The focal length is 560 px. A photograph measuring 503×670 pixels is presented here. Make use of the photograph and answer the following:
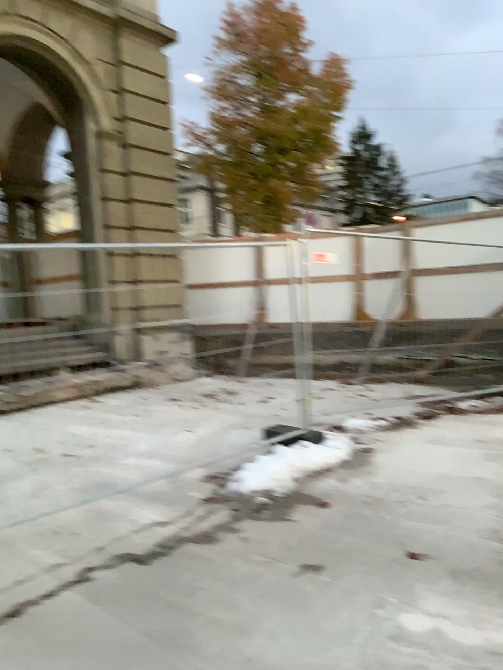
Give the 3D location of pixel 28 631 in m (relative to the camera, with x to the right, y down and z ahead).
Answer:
(-1.05, 1.44, 2.64)

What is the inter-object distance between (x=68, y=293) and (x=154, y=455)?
5.29 feet

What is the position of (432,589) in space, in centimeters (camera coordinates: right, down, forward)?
(88, 127, 270)

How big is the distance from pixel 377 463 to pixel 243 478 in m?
1.13

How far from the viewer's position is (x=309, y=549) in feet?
10.6

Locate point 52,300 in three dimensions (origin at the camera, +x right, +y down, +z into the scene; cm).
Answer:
(-137, -18, 384)

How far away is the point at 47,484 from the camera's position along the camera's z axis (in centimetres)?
454

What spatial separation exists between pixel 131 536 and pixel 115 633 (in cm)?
99

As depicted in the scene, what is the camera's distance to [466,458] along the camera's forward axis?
453 centimetres

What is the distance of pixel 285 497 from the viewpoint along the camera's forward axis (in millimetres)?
4031

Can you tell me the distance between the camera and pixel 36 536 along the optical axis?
3.71 m

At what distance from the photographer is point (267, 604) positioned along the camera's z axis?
269cm

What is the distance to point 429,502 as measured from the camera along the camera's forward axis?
3.73 m

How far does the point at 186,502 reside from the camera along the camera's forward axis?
4.09 meters

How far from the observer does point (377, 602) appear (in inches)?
104

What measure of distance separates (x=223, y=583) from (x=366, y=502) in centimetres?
131
